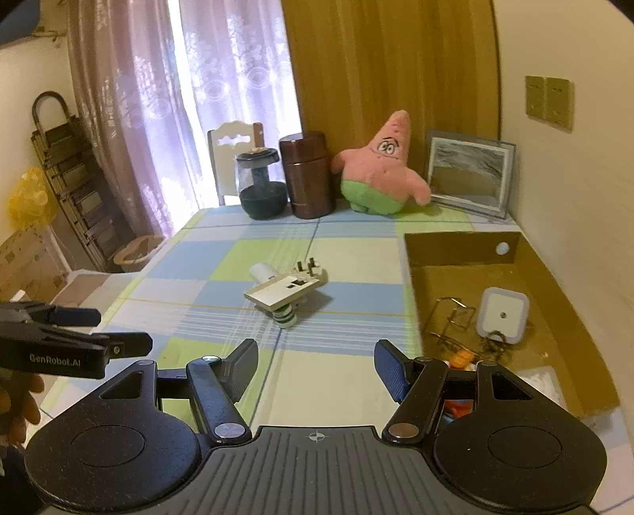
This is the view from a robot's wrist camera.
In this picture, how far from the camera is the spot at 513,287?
40.4 cm
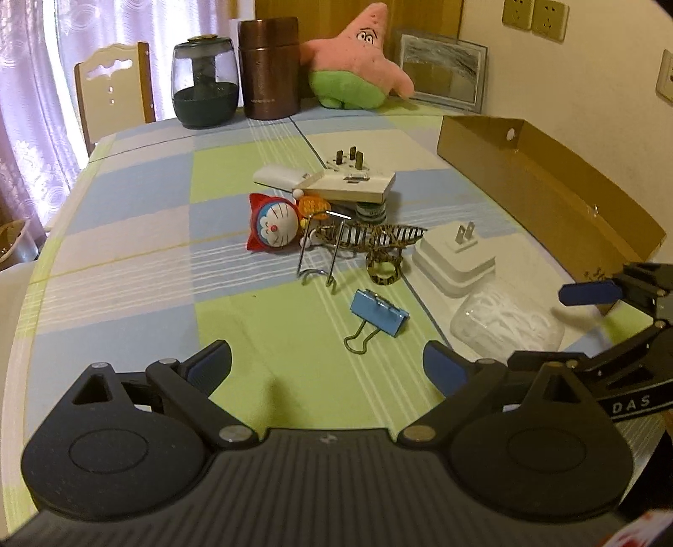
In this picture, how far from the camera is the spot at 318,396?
19.3 cm
